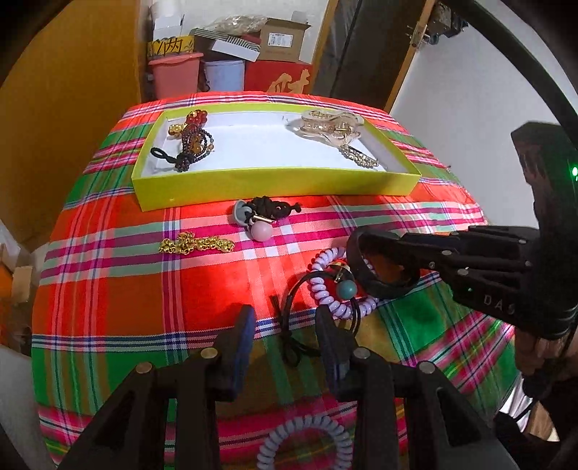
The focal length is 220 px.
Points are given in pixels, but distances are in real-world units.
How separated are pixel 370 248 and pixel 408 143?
316mm

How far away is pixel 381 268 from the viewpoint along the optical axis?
16.2 cm

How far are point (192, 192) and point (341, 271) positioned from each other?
0.398 ft

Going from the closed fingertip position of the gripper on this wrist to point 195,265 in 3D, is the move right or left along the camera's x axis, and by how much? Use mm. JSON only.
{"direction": "left", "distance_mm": 59}

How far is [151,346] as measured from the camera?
0.335ft

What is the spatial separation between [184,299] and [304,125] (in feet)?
0.772

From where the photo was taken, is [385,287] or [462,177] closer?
[385,287]

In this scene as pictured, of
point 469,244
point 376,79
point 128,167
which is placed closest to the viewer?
point 469,244

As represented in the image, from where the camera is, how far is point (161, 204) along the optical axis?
0.151 metres

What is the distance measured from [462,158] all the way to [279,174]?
183.2 centimetres

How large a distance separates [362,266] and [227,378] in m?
0.104

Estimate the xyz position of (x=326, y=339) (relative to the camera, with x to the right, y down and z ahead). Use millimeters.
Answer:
(17, 37, 89)

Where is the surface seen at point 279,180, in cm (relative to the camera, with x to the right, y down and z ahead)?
(-0.5, -5.6, 16.6)

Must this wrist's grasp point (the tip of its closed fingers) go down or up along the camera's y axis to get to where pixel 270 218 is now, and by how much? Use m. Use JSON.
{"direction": "up", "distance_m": 0.059}

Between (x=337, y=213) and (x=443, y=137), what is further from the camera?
(x=443, y=137)

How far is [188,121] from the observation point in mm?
197

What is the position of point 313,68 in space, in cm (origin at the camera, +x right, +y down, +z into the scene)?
(15.1, -103.4, 92.8)

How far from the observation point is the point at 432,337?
5.32 inches

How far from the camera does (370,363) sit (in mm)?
70

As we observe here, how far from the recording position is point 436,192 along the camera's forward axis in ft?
0.834

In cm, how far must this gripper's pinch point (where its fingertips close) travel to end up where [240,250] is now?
5.2

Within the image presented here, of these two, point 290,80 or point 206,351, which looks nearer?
point 206,351

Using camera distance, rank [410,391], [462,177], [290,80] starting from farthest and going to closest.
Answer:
[462,177] > [290,80] > [410,391]

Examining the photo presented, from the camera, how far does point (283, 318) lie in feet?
0.410

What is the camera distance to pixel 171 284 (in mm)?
126

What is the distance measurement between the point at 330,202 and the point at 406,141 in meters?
0.295

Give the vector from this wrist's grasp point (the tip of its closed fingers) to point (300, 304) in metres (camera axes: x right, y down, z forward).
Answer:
(0.009, -0.003, 0.005)
